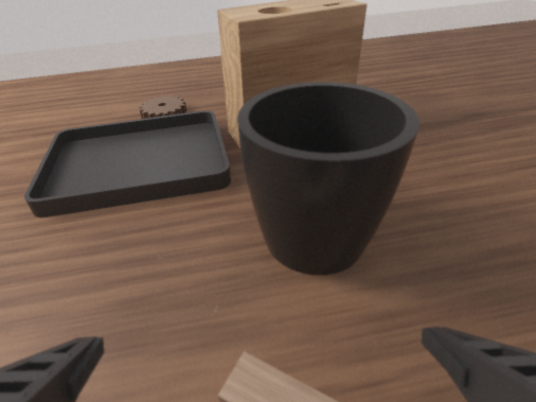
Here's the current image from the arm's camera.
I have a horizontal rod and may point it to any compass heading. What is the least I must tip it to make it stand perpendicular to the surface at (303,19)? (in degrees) 1
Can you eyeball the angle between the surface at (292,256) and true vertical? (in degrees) 13
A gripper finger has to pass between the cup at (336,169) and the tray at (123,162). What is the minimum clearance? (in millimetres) 34
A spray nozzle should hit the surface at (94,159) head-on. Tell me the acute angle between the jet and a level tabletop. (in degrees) 90
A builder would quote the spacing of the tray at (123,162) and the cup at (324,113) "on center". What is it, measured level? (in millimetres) 122
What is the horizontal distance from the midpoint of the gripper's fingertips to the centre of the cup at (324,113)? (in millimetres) 69
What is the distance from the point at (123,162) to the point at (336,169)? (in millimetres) 155
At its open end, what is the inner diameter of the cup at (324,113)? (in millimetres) 54
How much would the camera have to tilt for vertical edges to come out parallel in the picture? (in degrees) 39
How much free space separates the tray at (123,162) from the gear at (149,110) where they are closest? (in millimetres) 10
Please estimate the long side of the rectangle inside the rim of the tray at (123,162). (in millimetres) 104
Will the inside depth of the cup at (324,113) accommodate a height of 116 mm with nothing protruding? No.
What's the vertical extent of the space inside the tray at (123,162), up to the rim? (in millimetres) 9
